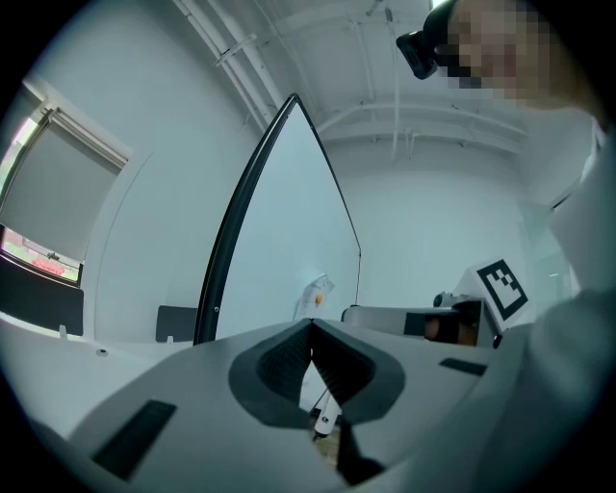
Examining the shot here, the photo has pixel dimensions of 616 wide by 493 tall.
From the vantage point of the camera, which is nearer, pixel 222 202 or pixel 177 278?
pixel 177 278

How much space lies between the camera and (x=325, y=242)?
424 mm

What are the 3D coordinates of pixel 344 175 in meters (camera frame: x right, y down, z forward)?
(0.456, -0.929, 1.737)

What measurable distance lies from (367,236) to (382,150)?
1387 mm

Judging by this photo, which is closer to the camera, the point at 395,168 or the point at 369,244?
the point at 369,244

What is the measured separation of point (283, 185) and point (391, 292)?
4.058ft

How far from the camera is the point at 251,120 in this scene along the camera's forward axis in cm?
119.1

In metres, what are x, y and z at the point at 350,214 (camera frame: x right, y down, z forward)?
(0.450, -0.356, 1.499)

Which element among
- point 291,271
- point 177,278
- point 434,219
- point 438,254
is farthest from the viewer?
point 434,219

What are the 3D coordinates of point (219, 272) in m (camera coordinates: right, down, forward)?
(-0.093, 0.027, 0.137)

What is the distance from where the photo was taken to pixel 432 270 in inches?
40.70

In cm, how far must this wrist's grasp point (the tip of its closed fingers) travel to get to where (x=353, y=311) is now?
4.2

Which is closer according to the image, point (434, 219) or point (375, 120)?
point (434, 219)

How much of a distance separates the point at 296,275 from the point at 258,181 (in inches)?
7.14

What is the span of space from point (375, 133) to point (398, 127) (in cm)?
33.9

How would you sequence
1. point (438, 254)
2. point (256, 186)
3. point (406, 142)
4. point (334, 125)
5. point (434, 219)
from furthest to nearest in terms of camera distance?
1. point (334, 125)
2. point (406, 142)
3. point (434, 219)
4. point (438, 254)
5. point (256, 186)

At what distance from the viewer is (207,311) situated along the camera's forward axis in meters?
0.123

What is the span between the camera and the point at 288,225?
252 millimetres

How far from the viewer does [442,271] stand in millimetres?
998

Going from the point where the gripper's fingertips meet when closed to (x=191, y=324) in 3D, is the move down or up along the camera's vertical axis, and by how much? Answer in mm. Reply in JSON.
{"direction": "down", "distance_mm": 460}

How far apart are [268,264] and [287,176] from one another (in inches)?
6.17

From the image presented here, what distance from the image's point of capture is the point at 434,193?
4.079 ft

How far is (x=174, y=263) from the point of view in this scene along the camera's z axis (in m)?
0.746

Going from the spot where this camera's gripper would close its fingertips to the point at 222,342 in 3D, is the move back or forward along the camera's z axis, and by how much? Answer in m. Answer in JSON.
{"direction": "back", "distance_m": 0.045}

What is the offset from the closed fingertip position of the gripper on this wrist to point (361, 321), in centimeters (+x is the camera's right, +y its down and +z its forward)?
(4.1, 1.6, 1.3)

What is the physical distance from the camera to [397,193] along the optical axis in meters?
1.398

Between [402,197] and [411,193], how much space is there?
0.424ft
